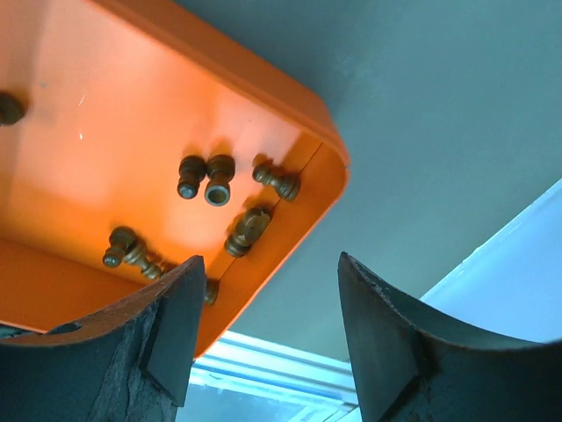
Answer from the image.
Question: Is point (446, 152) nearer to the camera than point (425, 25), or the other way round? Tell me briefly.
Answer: The nearer one is point (425, 25).

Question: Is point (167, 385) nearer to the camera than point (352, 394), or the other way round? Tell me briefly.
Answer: The nearer one is point (167, 385).

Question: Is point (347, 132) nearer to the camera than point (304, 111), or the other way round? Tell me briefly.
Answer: The nearer one is point (304, 111).

